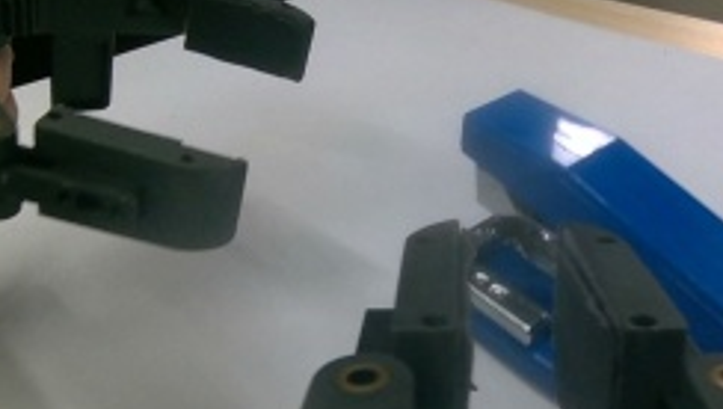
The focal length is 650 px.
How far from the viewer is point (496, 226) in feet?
0.63

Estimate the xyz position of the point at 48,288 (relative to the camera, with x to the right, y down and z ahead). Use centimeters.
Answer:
(-11.3, 3.1, 25.1)

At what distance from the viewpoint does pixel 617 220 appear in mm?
144

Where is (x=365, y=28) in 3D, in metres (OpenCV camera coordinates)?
(0.005, -0.115, 0.430)

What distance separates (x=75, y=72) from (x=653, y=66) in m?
0.26

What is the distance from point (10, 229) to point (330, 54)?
0.20 meters

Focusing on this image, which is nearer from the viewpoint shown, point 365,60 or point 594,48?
point 594,48

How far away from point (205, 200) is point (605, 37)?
29.7 cm

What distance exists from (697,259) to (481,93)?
0.20 metres

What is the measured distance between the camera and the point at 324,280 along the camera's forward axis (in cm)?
22.5

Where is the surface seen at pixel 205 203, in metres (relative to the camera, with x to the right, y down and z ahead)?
(-0.030, 0.000, 0.135)

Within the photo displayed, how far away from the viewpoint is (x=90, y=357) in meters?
0.21

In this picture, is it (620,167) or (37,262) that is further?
(37,262)

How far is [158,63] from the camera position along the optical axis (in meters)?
0.43

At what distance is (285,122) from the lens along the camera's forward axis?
332mm

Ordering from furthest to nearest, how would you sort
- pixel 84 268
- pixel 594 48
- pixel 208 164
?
pixel 594 48
pixel 84 268
pixel 208 164

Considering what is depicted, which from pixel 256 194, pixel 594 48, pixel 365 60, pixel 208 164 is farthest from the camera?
pixel 365 60

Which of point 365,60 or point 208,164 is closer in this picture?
point 208,164

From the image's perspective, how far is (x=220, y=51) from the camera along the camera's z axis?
22.6 cm

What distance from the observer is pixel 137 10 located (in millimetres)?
208

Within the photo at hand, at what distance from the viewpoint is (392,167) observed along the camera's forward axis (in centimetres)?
27.9

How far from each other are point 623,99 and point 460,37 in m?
0.13

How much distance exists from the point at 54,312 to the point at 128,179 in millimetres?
128
